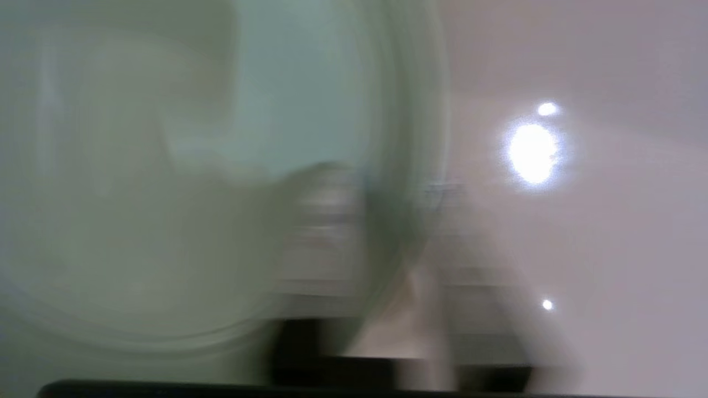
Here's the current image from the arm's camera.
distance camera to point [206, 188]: 6.1 inches.
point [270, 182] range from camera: 6.0 inches.
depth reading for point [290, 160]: 5.9 inches.
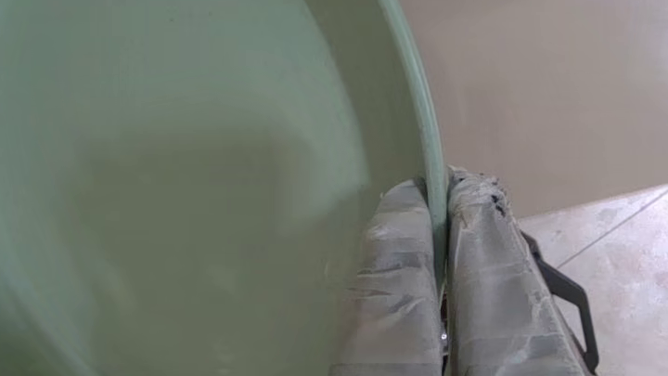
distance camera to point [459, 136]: 10.7 inches.
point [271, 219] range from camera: 7.7 inches.
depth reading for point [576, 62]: 10.0 inches.
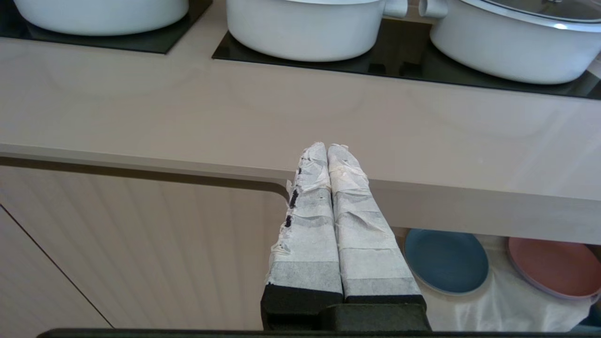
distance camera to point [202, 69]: 20.2 inches.
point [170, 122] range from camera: 16.0 inches.
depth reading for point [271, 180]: 14.7 inches.
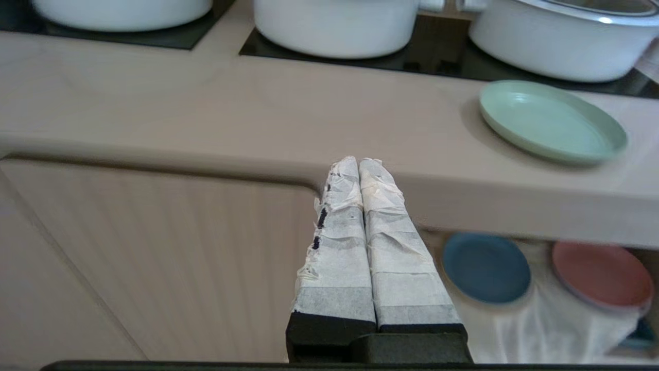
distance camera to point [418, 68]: 23.4 inches.
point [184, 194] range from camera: 16.2 inches.
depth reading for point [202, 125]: 16.6 inches.
